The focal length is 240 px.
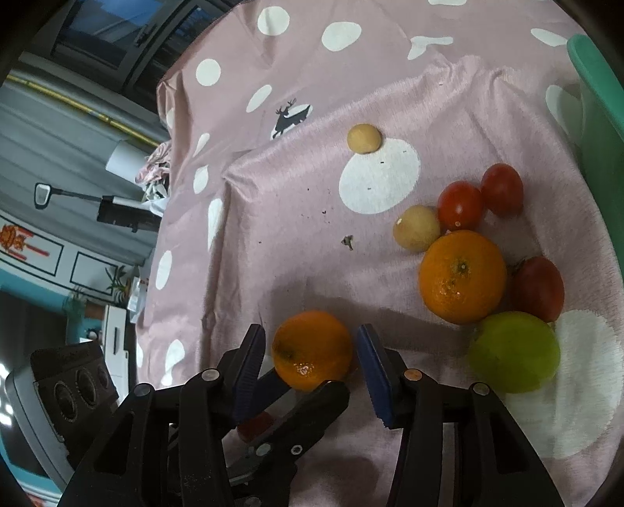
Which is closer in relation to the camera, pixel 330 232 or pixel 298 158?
pixel 330 232

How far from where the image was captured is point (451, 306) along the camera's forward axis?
0.275 feet

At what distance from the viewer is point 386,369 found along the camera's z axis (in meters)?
0.08

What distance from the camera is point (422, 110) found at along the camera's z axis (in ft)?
0.47

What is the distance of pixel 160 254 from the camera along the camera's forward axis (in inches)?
15.88

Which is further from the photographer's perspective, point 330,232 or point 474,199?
point 330,232

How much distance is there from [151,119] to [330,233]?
1.24m

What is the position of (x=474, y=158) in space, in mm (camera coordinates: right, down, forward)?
(102, -68, 114)

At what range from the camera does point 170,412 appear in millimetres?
58

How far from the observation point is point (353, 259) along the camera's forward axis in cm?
15.6

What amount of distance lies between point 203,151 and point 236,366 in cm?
49.5

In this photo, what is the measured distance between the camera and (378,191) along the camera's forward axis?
0.16 meters

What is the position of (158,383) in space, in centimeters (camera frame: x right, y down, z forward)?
(-21.9, 16.7, 26.6)

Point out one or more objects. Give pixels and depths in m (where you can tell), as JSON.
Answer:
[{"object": "green basin", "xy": [597, 129]}, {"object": "small red tomato", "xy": [256, 425], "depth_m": 0.137}, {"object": "pale round fruit", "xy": [415, 228], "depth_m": 0.114}, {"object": "green fruit", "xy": [513, 351]}, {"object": "lone orange", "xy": [312, 349], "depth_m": 0.109}]

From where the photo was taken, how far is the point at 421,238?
0.372 ft

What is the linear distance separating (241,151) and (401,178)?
0.26 m

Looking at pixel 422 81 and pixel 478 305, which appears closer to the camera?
pixel 478 305

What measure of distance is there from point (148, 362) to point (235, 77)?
0.57 meters
